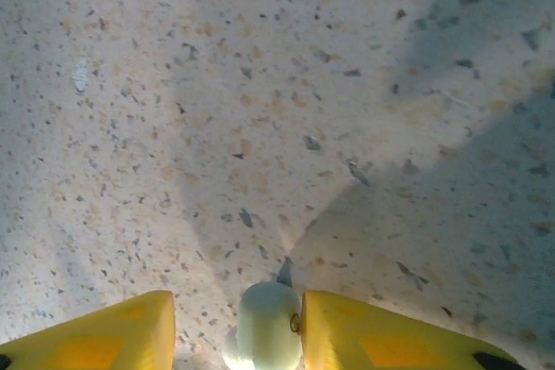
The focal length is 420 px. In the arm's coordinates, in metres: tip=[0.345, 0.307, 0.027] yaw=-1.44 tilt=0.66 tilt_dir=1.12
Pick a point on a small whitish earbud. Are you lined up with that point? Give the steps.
Small whitish earbud: pixel (264, 331)
Where the gripper would land if it went straight down: (252, 300)
Gap right in the image: about 0.003 m
Gap up in the image: about -0.005 m
Image right, in the arm's axes = (cos(yaw), sin(yaw)) = (cos(-1.44), sin(-1.44)) = (0.130, -0.991)
Image up, in the arm's axes = (-sin(yaw), cos(yaw)) = (0.991, 0.130)
Move = gap right * image right + gap up * image up = 0.003 * (0.130, -0.991) + (-0.005) * (0.991, 0.130) = (-0.005, -0.004) m
New position = tip + move = (0.345, 0.307) + (-0.005, -0.004) = (0.340, 0.303) m
Distance to move = sqrt((-0.005)^2 + (-0.004)^2) = 0.006 m
Lined up (within 0.02 m)? 0.006 < 0.02, so yes
